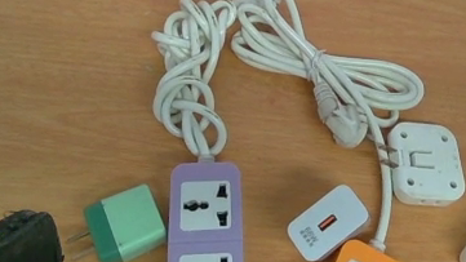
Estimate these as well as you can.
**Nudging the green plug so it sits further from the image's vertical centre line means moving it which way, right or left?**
Left

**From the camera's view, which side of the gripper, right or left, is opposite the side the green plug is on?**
Right

